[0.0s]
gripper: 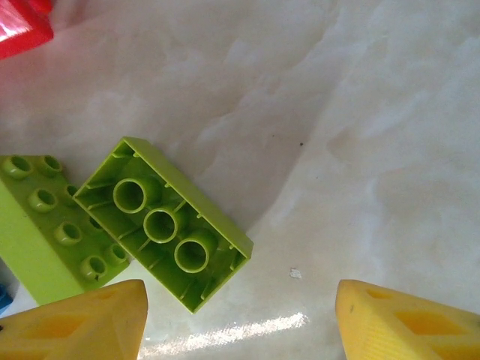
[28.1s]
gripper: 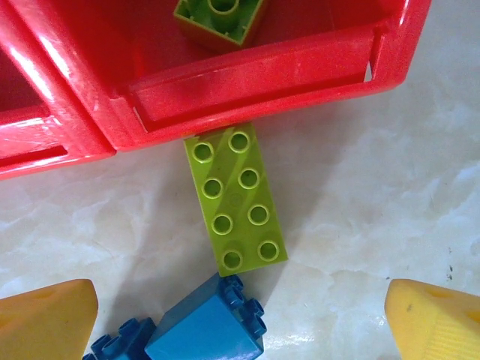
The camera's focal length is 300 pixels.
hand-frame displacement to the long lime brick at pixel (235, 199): 0.1 inches to the left; 0.4 inches up; 1.7 inches forward.
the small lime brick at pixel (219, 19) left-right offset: 0.3 inches to the left.
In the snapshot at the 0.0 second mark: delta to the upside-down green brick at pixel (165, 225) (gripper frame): 1.2 inches to the left; 0.2 inches up; 1.2 inches forward.
